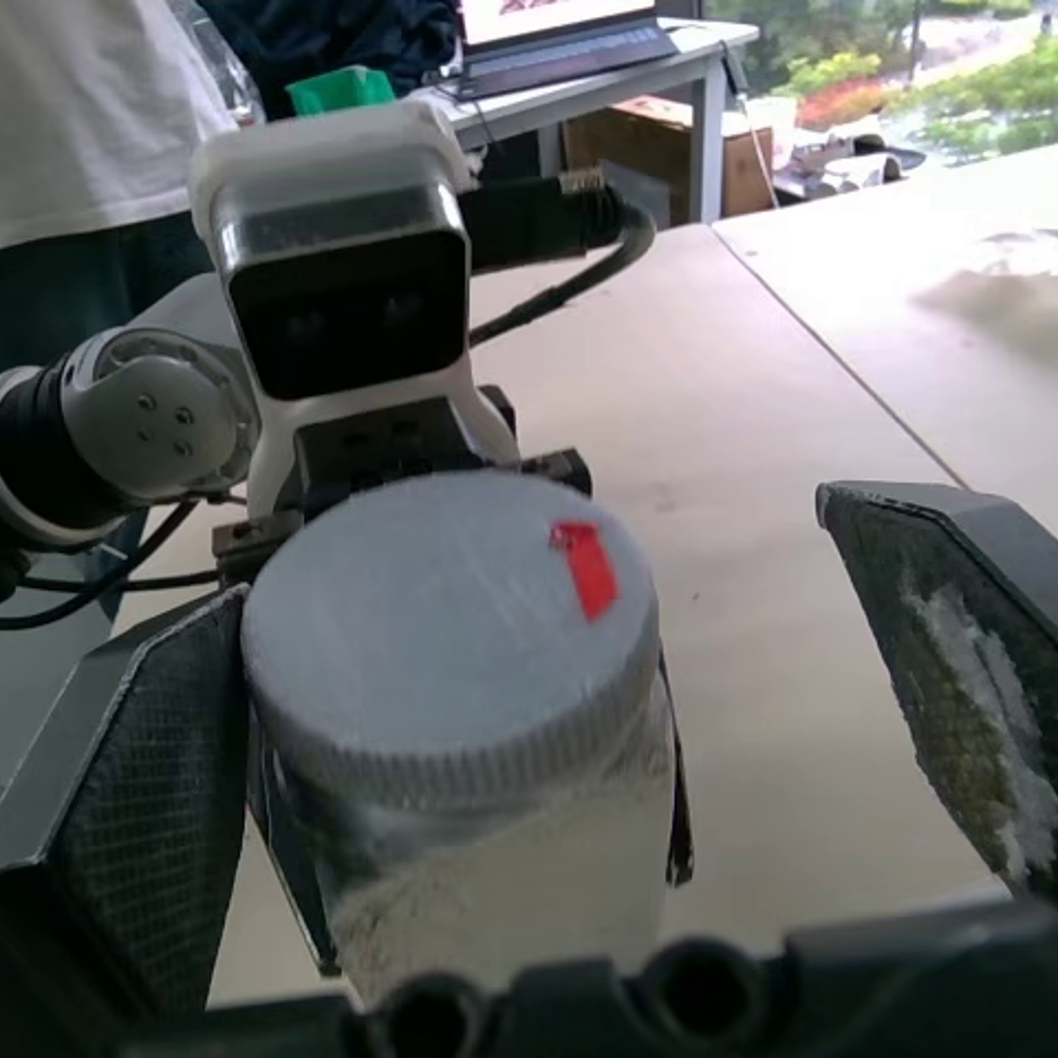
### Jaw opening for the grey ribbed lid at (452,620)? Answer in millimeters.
That'd be about 43 mm.

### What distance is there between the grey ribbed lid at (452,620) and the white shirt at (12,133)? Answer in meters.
It's about 1.049 m.

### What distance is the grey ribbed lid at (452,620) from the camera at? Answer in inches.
Looks like 3.6 in.

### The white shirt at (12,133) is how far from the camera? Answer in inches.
About 36.2 in.

